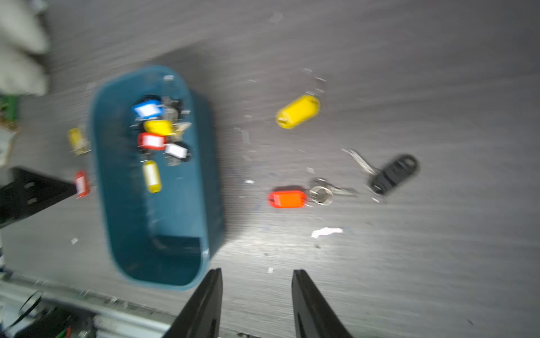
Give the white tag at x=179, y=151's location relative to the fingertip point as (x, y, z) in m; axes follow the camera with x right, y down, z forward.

(-0.124, -0.075, 0.184)

